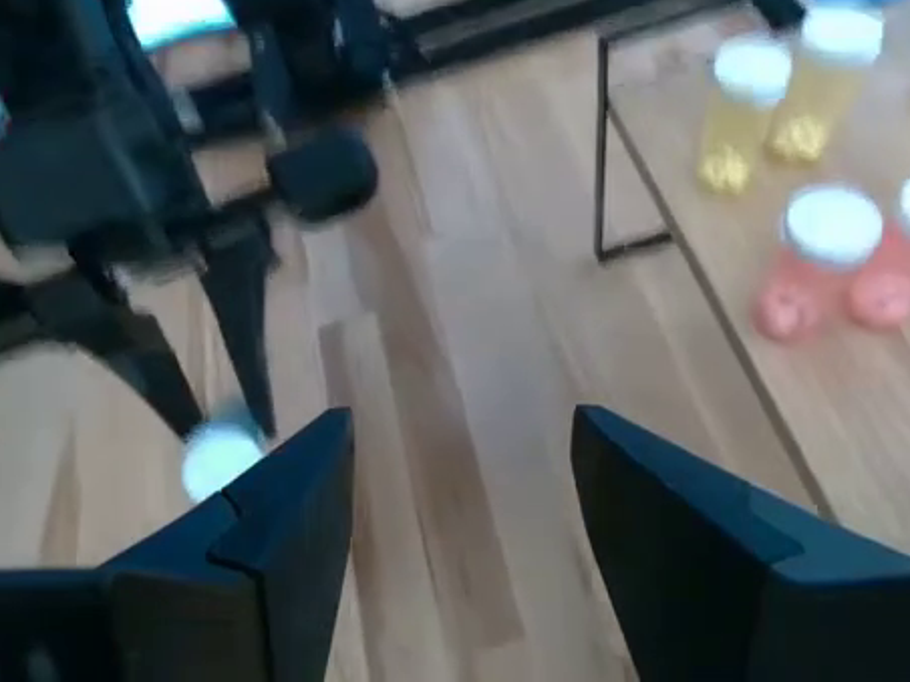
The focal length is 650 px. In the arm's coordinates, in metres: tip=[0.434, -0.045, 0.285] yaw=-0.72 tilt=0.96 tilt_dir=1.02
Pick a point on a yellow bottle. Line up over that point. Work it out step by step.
Yellow bottle: pixel (838, 47)
Going straight down, the gripper lands at: (556, 645)
Offset right in the image ≈ 0.132 m
Offset up in the image ≈ 0.171 m
Image right, in the arm's axes = (cos(yaw), sin(yaw)) = (cos(-0.72), sin(-0.72)) = (0.752, -0.659)
Image up, in the arm's axes = (-sin(yaw), cos(yaw)) = (0.659, 0.752)
Move = offset right · image right + offset up · image up = 0.132 · (0.752, -0.659) + 0.171 · (0.659, 0.752) = (0.212, 0.042) m
Target = tip + move = (0.434, -0.045) + (0.212, 0.042) = (0.646, -0.003) m
Length of the move = √(0.212² + 0.042²) = 0.216 m
Lined up before the move (within 0.02 m)? 0.216 ≥ 0.02, so no
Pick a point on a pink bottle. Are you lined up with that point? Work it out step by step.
Pink bottle: pixel (834, 222)
Going straight down, the gripper lands at: (556, 645)
Offset right in the image ≈ 0.105 m
Offset up in the image ≈ 0.092 m
Image right, in the arm's axes = (cos(yaw), sin(yaw)) = (cos(-0.72), sin(-0.72)) = (0.752, -0.659)
Image up, in the arm's axes = (-sin(yaw), cos(yaw)) = (0.659, 0.752)
Move = offset right · image right + offset up · image up = 0.105 · (0.752, -0.659) + 0.092 · (0.659, 0.752) = (0.140, 0.000) m
Target = tip + move = (0.434, -0.045) + (0.140, 0.000) = (0.574, -0.045) m
Length of the move = √(0.140² + 0.000²) = 0.140 m
Lined up (within 0.02 m)? 0.140 ≥ 0.02, so no
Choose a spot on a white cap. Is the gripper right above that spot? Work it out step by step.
White cap: pixel (753, 61)
Going straight down, the gripper lands at: (556, 645)
Offset right in the image ≈ 0.101 m
Offset up in the image ≈ 0.168 m
Image right, in the arm's axes = (cos(yaw), sin(yaw)) = (cos(-0.72), sin(-0.72)) = (0.752, -0.659)
Image up, in the arm's axes = (-sin(yaw), cos(yaw)) = (0.659, 0.752)
Move = offset right · image right + offset up · image up = 0.101 · (0.752, -0.659) + 0.168 · (0.659, 0.752) = (0.187, 0.060) m
Target = tip + move = (0.434, -0.045) + (0.187, 0.060) = (0.621, 0.015) m
Length of the move = √(0.187² + 0.060²) = 0.196 m
Lined up (within 0.02 m)? 0.196 ≥ 0.02, so no
